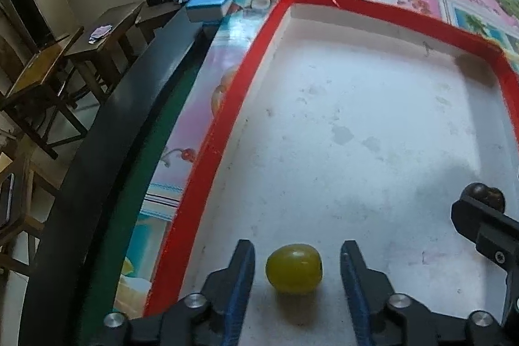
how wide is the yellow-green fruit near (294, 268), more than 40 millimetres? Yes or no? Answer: No.
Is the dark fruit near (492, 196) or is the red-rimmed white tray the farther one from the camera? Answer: The red-rimmed white tray.
